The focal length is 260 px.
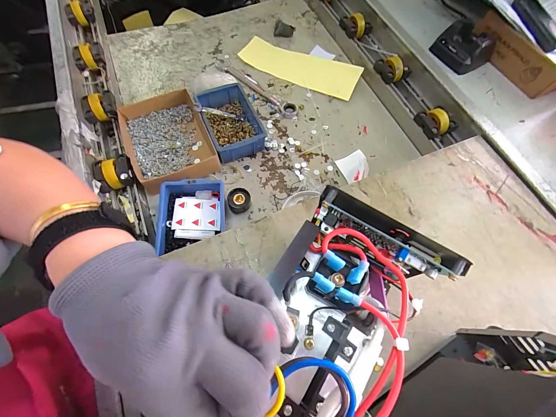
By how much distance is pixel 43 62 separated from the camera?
116.8 centimetres

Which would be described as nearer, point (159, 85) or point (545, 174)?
point (545, 174)

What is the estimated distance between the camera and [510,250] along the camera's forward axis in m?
0.362

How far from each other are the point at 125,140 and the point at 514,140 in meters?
0.661

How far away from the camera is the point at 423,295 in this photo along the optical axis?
333 mm

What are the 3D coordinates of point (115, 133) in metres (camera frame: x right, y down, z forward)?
(-0.299, -0.137, 0.475)

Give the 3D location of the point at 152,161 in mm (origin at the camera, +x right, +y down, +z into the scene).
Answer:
(-225, -86, 467)

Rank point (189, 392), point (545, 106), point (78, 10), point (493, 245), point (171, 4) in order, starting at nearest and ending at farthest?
point (189, 392) → point (493, 245) → point (545, 106) → point (78, 10) → point (171, 4)

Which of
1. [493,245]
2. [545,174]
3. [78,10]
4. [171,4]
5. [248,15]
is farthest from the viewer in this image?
[171,4]

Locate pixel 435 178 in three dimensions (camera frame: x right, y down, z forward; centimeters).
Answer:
(24.0, -4.7, 40.8)

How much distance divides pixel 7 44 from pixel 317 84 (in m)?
1.470

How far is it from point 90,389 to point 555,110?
2.713ft

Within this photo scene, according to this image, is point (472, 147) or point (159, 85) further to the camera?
point (159, 85)

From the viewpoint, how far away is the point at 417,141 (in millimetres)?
493

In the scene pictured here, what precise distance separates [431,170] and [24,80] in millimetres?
1776

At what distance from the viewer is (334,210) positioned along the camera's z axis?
0.695ft

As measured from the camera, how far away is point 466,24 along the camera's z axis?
0.471 meters

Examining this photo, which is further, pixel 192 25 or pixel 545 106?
pixel 192 25

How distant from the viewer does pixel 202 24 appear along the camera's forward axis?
64.1 centimetres

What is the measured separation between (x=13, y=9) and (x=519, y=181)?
1736mm

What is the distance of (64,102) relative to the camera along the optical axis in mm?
420

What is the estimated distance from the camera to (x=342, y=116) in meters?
0.550

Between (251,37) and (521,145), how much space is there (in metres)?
0.594
